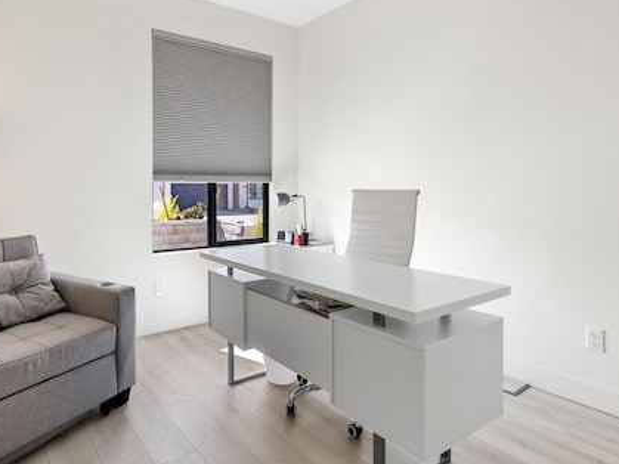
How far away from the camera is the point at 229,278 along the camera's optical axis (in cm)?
247

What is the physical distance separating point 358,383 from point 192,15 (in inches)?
131

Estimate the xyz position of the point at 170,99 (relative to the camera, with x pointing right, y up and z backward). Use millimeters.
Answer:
(-1197, 1134, -3470)

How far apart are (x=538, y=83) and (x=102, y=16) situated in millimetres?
3088

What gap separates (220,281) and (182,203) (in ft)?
4.87

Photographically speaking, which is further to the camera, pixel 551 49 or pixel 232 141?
pixel 232 141

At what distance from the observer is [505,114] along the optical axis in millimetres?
2880

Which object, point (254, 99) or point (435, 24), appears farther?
point (254, 99)

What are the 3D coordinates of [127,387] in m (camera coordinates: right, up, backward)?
(-1.02, -0.87, -2.31)

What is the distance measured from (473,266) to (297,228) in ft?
5.69

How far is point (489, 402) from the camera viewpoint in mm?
1737

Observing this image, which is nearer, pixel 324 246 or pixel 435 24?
pixel 435 24

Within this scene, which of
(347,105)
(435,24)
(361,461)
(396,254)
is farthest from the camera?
(347,105)

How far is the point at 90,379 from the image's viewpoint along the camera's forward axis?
6.81ft

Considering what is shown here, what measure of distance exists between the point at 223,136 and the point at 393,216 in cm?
198

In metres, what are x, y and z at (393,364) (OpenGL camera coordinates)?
(0.28, -0.46, -1.55)

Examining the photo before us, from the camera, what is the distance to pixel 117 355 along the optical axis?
2236 mm

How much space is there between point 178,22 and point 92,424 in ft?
10.1

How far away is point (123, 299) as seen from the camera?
7.30ft

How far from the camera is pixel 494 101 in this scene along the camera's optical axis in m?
2.93

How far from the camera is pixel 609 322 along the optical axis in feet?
8.38

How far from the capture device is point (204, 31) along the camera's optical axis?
143 inches

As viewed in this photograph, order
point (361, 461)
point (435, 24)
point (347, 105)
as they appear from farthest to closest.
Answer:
point (347, 105), point (435, 24), point (361, 461)
